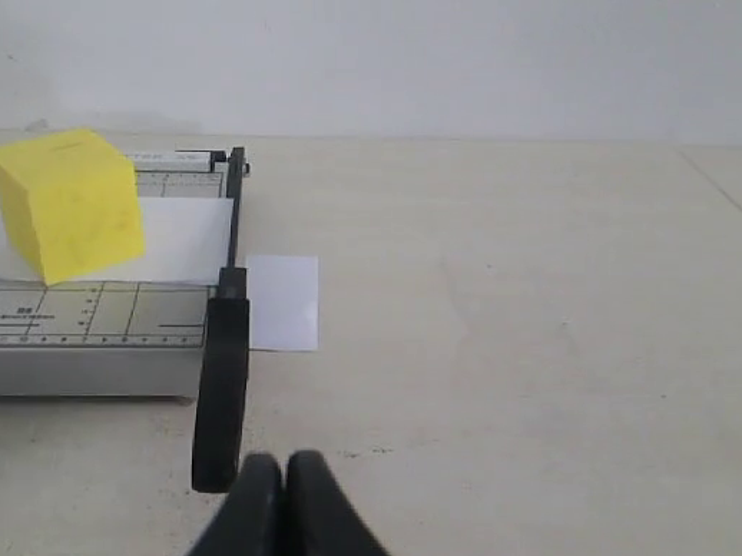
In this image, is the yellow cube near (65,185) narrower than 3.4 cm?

no

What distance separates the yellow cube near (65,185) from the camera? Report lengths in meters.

around 0.372 m

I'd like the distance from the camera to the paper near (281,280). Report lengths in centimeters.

around 47.4 cm

